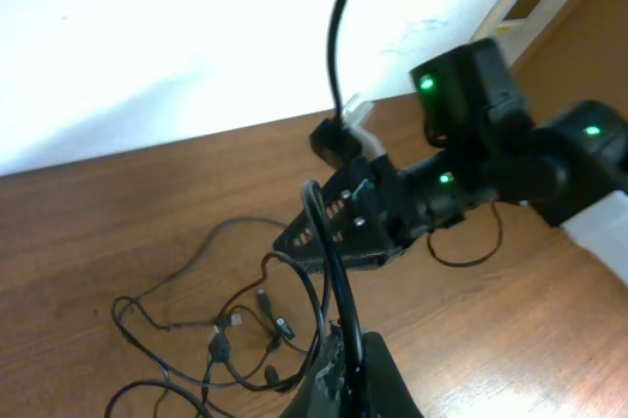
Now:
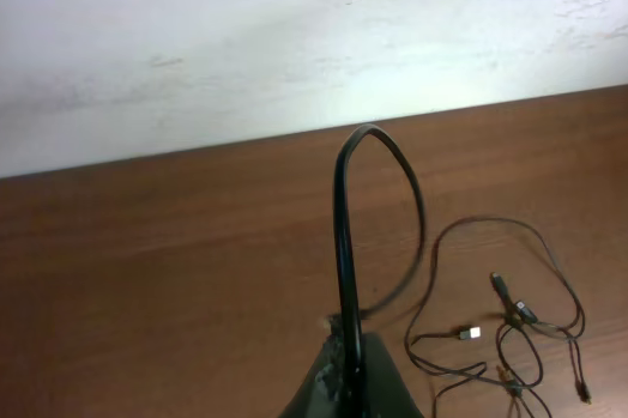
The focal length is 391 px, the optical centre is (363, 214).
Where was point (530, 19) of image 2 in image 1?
[294, 37]
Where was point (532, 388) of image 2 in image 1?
hidden
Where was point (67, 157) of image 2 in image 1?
out of view
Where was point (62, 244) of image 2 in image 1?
out of view
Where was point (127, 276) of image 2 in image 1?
out of view
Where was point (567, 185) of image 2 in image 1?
hidden
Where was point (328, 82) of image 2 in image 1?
[74, 106]
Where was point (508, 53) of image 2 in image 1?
[284, 69]
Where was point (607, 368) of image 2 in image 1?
[410, 356]
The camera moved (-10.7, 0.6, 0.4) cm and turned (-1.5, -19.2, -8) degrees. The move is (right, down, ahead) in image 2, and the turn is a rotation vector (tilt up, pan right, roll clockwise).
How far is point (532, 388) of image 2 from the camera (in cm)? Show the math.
Match in image 1: hidden, so can't triangulate
Depth ≈ 50.6 cm
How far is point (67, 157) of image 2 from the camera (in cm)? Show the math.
Match in image 1: out of view, so can't triangulate
Depth ≈ 53.6 cm
